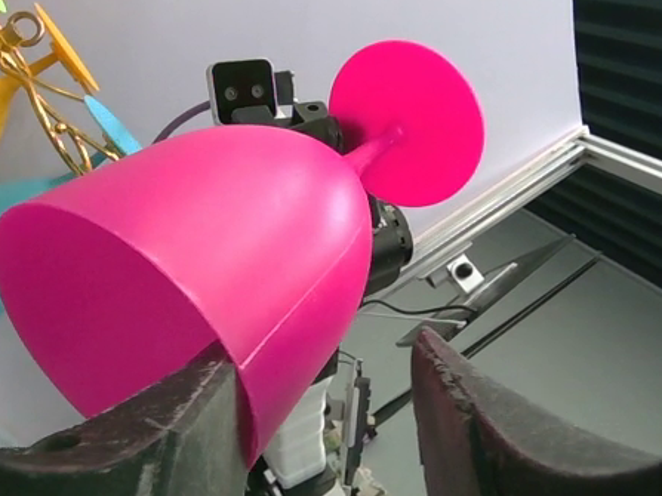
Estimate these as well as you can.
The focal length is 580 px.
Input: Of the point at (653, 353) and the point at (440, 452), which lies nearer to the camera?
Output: Pretty sure it's the point at (440, 452).
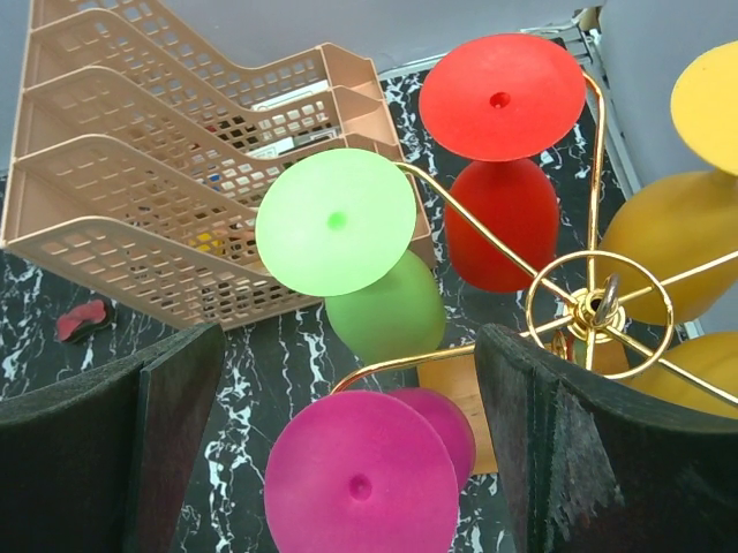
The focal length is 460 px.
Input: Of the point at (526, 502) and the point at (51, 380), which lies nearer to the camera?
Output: Pretty sure it's the point at (526, 502).
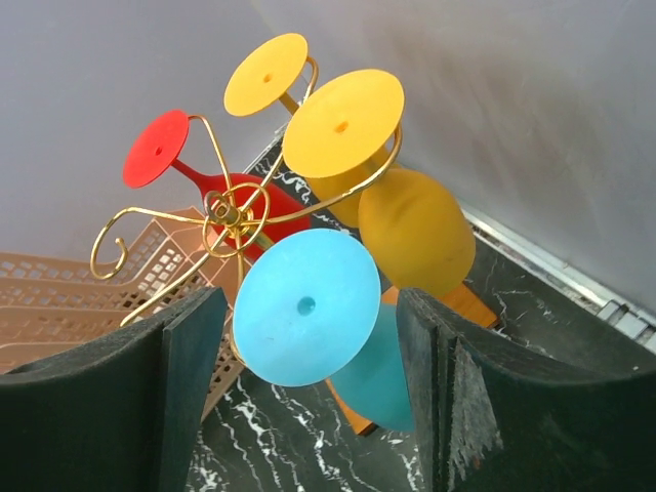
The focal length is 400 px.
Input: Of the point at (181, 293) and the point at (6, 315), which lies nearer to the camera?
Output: Pretty sure it's the point at (6, 315).
